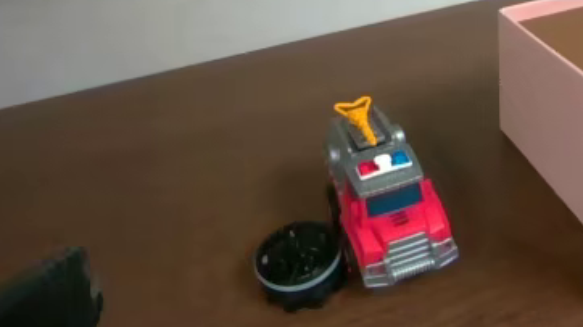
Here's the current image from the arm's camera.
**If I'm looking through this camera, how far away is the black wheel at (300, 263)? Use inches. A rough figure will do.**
12

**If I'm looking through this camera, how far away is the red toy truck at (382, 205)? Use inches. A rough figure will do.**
11

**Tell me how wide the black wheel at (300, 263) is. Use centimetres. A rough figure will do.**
5

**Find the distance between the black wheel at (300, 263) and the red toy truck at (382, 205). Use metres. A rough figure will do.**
0.06

